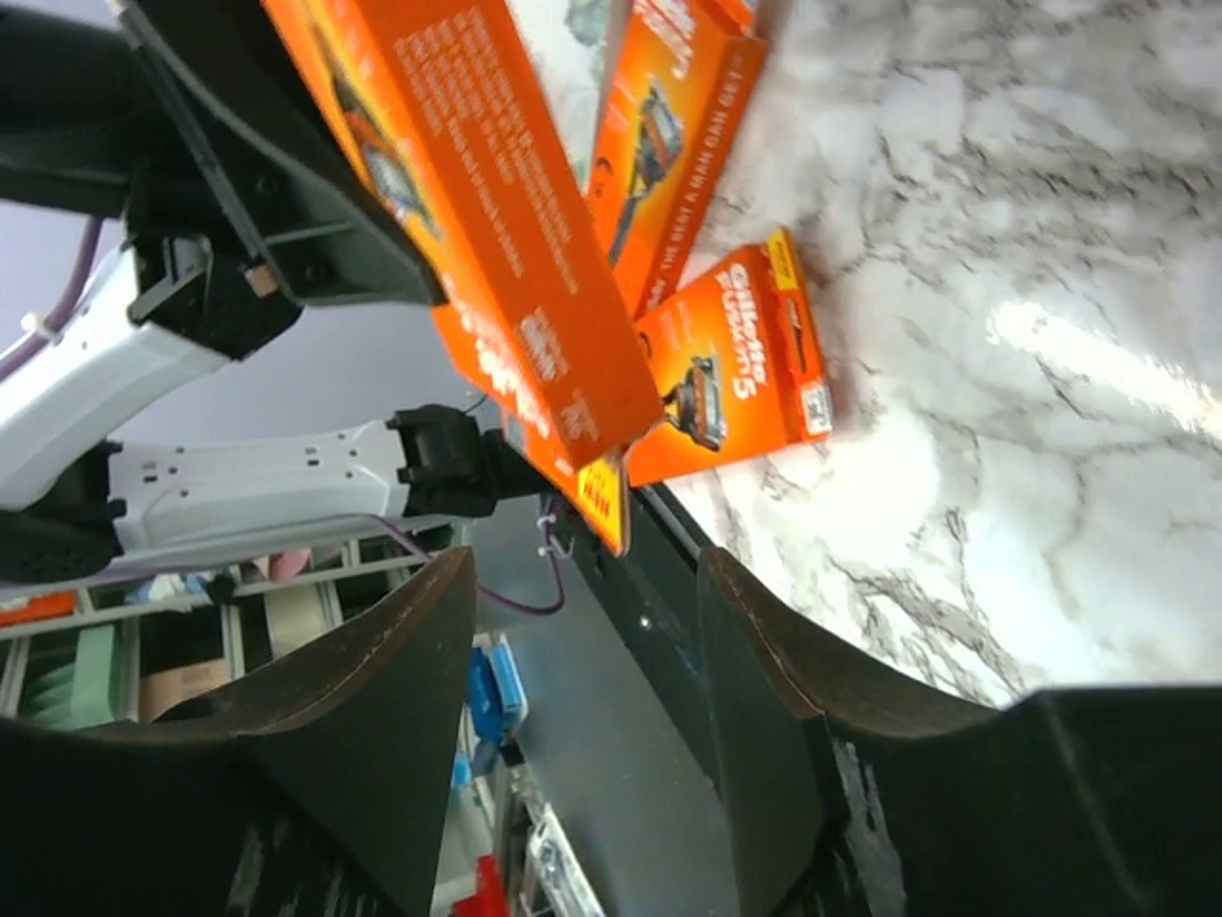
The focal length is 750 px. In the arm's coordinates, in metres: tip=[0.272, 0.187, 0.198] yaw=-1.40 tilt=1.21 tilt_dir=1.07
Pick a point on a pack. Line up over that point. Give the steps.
Pack: at (480, 213)
Where the gripper would land: (1146, 455)
Offset right in the image ≈ -0.003 m
Offset up in the image ≈ 0.065 m
Image right, in the arm's axes = (cos(yaw), sin(yaw)) = (cos(-1.40), sin(-1.40)) = (0.170, -0.985)
Image up, in the arm's axes = (-sin(yaw), cos(yaw)) = (0.985, 0.170)
Move = offset right × image right + offset up × image up = -0.003 × (0.170, -0.985) + 0.065 × (0.985, 0.170) = (0.064, 0.014) m
Goal = tip + move = (0.272, 0.187) + (0.064, 0.014) = (0.336, 0.201) m
Length of the move = √(0.064² + 0.014²) = 0.066 m
Lined up before moving (within 0.02 m)? 0.066 ≥ 0.02, so no
